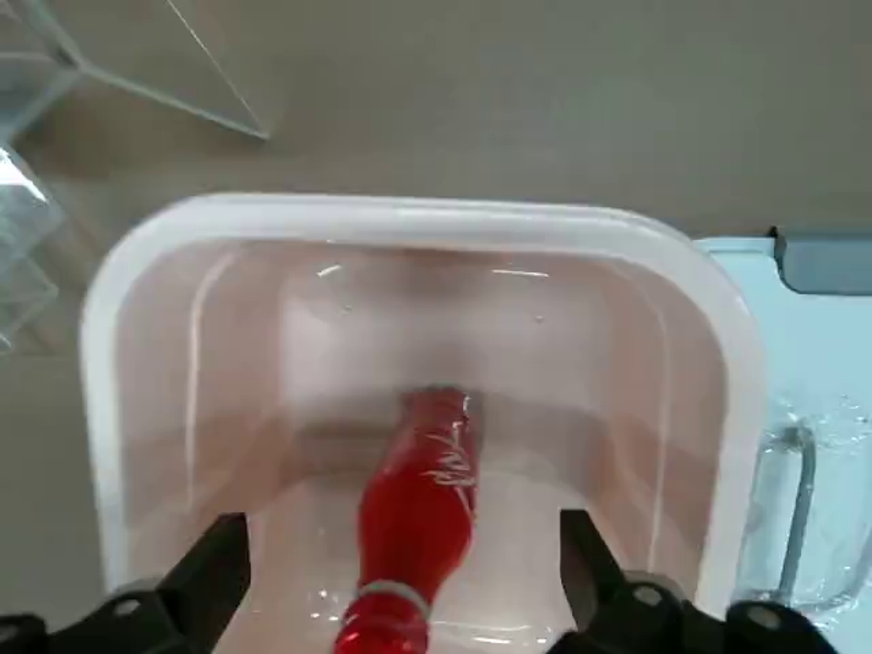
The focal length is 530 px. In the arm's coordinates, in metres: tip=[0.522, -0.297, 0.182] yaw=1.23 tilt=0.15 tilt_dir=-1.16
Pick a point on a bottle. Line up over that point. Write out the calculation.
Bottle: pixel (416, 517)
Where the gripper would land: (455, 358)
Offset right in the image ~ -0.005 m
Offset up in the image ~ -0.028 m
Image right, in the arm's axes = (cos(yaw), sin(yaw)) = (cos(1.23), sin(1.23)) = (0.334, 0.942)
Image up, in the arm's axes = (-sin(yaw), cos(yaw)) = (-0.942, 0.334)
Move = offset right * image right + offset up * image up = -0.005 * (0.334, 0.942) + (-0.028) * (-0.942, 0.334) = (0.025, -0.014) m
Target = tip + move = (0.522, -0.297) + (0.025, -0.014) = (0.547, -0.311) m
Length of the move = sqrt(0.025**2 + (-0.014)**2) = 0.029 m
Lined up already (within 0.02 m)? 0.029 >= 0.02, so no
